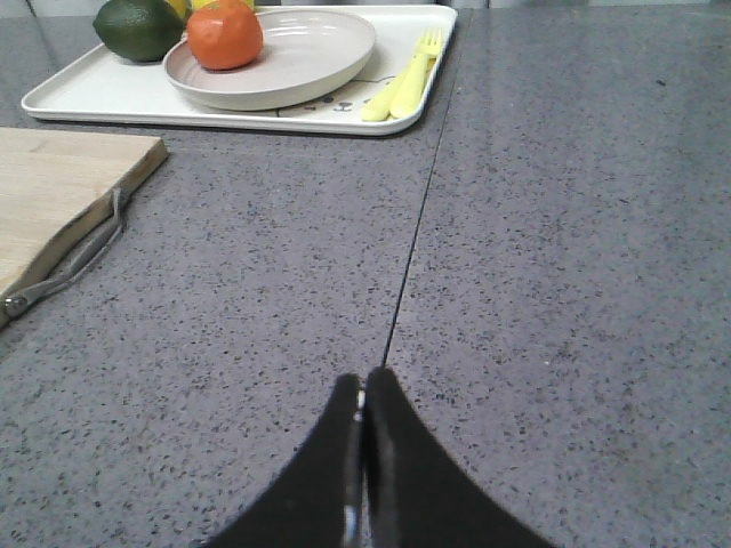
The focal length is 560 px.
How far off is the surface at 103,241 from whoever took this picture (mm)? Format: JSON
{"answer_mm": 364}
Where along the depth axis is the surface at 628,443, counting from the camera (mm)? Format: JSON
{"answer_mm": 237}
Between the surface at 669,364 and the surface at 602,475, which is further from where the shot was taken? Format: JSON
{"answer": "surface at 669,364"}
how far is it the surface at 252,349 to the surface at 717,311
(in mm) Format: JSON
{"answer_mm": 237}
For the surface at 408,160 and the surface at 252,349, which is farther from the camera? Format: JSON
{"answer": "surface at 408,160"}
